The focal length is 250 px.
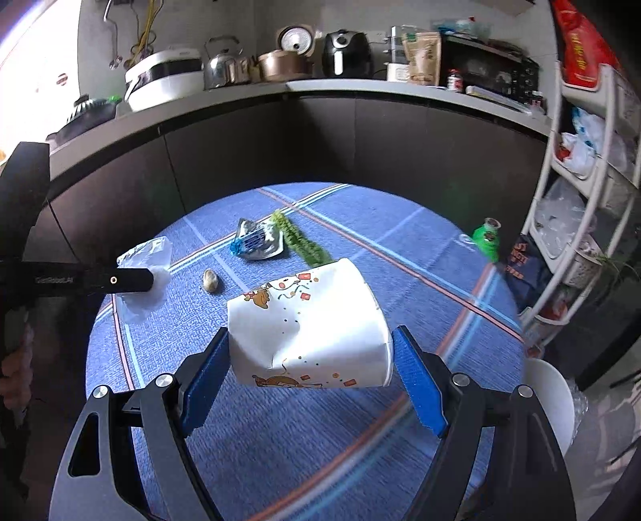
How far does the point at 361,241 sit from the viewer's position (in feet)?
1.104

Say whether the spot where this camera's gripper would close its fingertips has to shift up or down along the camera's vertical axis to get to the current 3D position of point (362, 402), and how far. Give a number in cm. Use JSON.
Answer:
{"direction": "down", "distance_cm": 7.1}

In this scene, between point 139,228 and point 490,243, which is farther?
point 490,243

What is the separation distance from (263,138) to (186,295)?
83.6 centimetres

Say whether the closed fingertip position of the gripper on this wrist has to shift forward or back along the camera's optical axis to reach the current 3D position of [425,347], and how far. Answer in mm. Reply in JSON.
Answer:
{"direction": "forward", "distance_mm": 79}

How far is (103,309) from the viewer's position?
0.840 feet

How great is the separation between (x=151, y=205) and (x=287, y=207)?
38.9 centimetres

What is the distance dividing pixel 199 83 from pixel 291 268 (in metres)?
0.862

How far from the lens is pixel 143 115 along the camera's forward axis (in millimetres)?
396

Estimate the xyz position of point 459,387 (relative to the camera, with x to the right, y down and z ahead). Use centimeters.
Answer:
(5.0, 4.0, 6.6)

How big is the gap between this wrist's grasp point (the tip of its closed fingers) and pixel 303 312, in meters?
0.015

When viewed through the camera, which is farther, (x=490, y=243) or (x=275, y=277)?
(x=490, y=243)

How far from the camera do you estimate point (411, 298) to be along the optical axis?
25.4cm

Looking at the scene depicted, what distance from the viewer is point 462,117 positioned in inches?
28.58

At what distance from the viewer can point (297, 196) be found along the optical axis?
0.447 meters

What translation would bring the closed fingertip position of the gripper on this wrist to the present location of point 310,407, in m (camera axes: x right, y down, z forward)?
(-0.004, 0.075, 0.047)

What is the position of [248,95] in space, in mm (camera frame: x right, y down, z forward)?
(-238, -636, 717)

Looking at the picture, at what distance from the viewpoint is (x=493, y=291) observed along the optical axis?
0.247 m

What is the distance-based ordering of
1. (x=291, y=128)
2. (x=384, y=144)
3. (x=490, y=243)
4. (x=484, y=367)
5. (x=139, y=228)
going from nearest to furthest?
(x=484, y=367) → (x=139, y=228) → (x=490, y=243) → (x=384, y=144) → (x=291, y=128)

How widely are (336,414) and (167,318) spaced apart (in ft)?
0.701

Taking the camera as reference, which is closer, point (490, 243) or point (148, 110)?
point (148, 110)

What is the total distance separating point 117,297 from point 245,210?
300 millimetres

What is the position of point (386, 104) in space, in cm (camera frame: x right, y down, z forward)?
(30.4, -68.6, 82.8)

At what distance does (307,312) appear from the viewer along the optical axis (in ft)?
0.430

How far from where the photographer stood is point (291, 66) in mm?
907

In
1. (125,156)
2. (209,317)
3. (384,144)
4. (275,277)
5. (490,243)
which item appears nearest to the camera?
(209,317)

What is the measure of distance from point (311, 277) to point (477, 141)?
41.80 inches
